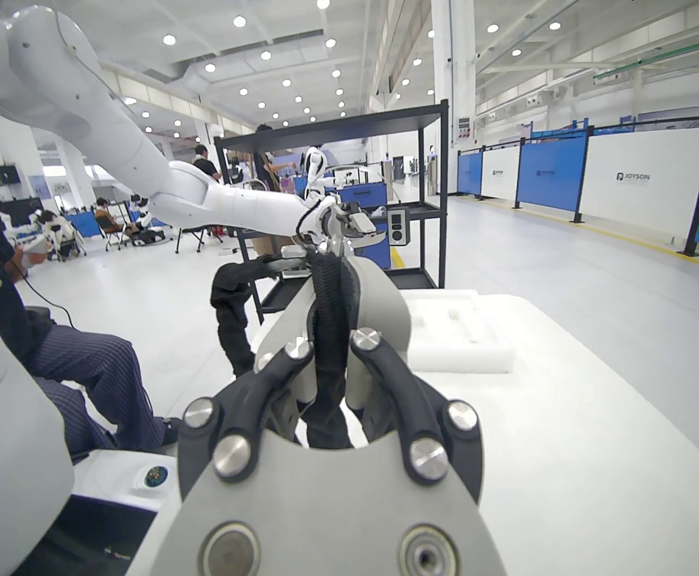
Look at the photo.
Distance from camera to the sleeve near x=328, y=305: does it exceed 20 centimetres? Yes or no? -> No
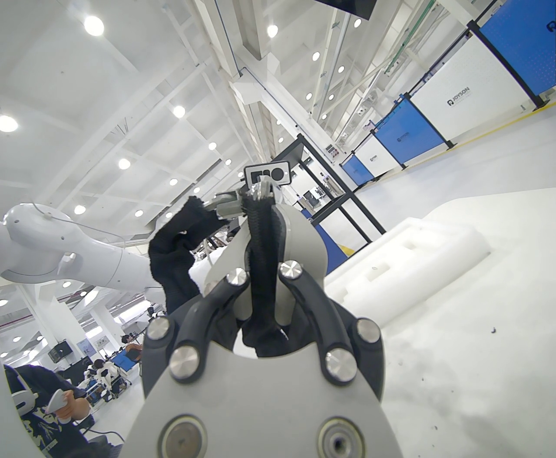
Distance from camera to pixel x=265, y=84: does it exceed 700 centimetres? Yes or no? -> No
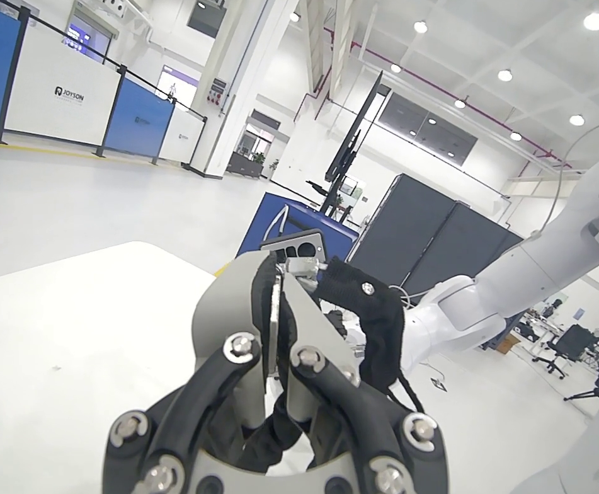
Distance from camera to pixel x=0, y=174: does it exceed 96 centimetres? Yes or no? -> Yes
